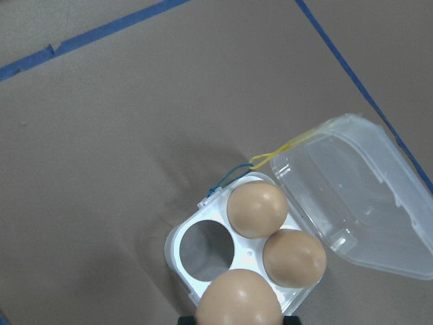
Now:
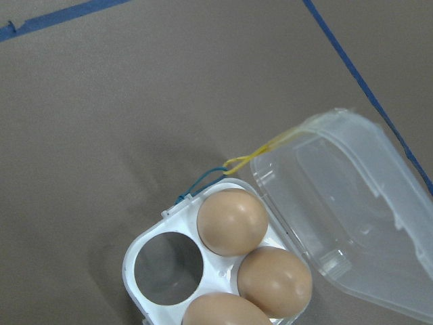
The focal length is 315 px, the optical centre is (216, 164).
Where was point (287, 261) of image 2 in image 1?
[304, 239]
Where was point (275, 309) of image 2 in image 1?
[297, 279]
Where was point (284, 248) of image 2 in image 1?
[300, 229]
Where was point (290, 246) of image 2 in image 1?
[305, 228]
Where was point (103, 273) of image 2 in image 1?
[149, 259]
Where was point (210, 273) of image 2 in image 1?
[240, 253]
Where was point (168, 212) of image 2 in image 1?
[203, 203]
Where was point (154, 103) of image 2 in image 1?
[178, 110]
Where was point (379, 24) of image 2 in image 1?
[368, 24]
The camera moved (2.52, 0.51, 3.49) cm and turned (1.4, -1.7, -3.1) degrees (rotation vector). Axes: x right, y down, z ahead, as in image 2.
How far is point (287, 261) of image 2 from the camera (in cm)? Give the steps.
Match in image 1: (304, 239)
Lens distortion: small
With the camera's turn undone = (304, 239) rotated by (-1.4, 1.7, 3.1) degrees = (310, 253)
Disparity in x = 310 − 287 = 23 px
Pixels from centre = 310 − 216 = 94 px
Depth = (focal length × move right − pixels from centre × move ahead) / disparity = (315 × 2.52 − 94 × 3.49) / 23 = (793.8 − 328.06) / 23 = 465.74 / 23 = 20.2 cm
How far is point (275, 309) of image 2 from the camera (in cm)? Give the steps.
Match in image 1: (297, 279)
Lens distortion: small
With the camera's turn undone = (297, 279) rotated by (-1.4, 1.7, 3.1) degrees = (301, 293)
Disparity in x = 301 − 275 = 26 px
Pixels from centre = 301 − 216 = 85 px
Depth = (focal length × move right − pixels from centre × move ahead) / disparity = (315 × 2.52 − 85 × 3.49) / 26 = (793.8 − 296.65) / 26 = 497.15 / 26 = 19.1 cm
